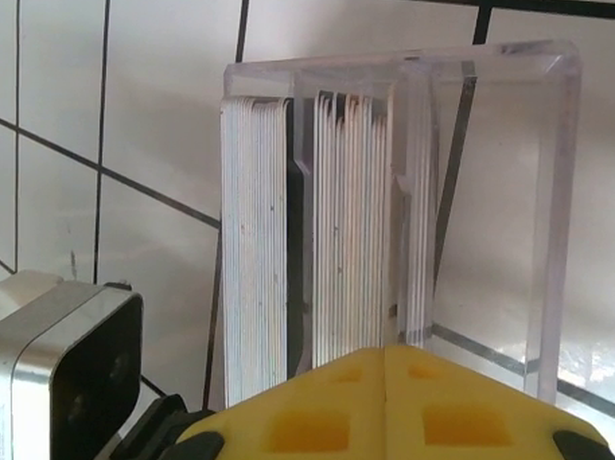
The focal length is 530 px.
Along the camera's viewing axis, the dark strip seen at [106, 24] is 26.1 cm out.
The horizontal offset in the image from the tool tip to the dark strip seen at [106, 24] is 13.5 cm left.
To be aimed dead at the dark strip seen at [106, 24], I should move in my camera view up.
